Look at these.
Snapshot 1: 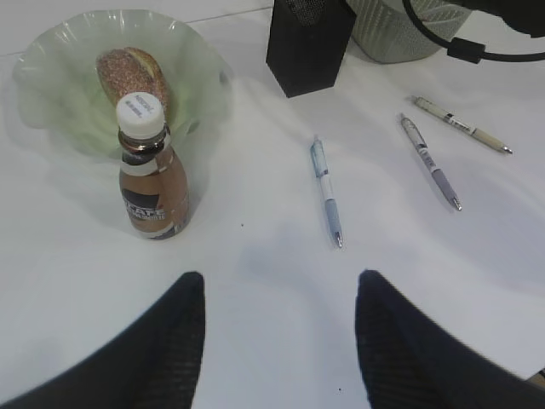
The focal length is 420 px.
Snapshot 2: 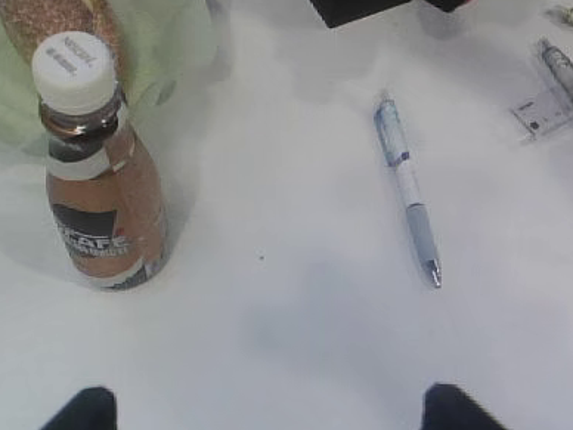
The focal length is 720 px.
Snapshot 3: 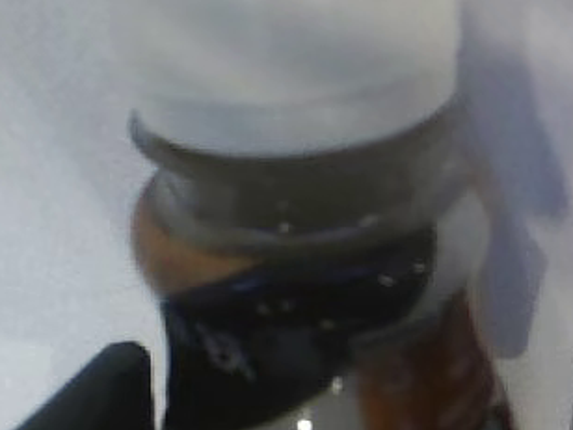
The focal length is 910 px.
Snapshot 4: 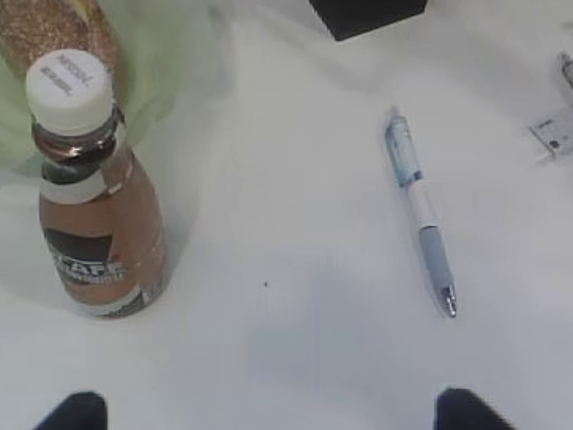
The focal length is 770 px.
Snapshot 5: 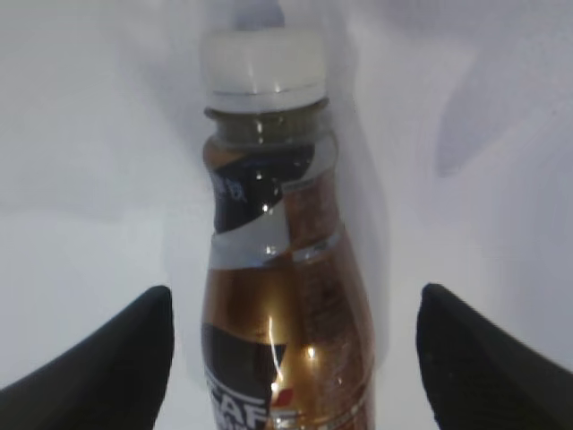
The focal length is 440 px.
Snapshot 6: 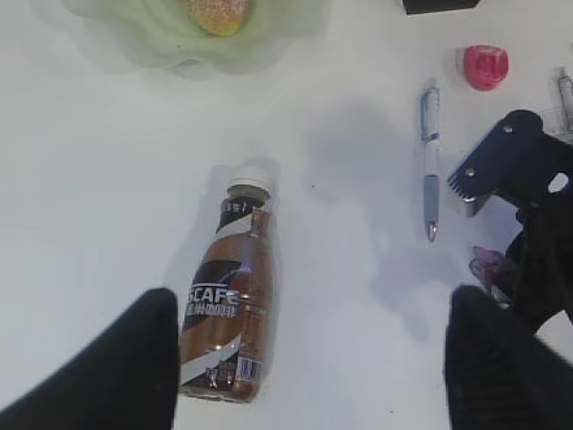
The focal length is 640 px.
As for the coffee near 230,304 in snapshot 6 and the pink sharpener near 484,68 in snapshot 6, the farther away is the pink sharpener.
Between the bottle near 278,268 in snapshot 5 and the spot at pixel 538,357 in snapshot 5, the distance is 6.1 centimetres.
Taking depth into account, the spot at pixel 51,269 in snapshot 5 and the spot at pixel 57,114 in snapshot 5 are 6.6 centimetres apart.
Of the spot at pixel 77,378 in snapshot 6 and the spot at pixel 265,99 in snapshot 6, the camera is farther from the spot at pixel 265,99 in snapshot 6.
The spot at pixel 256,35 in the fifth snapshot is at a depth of 10.3 centimetres.
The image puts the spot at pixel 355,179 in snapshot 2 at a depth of 47.2 centimetres.
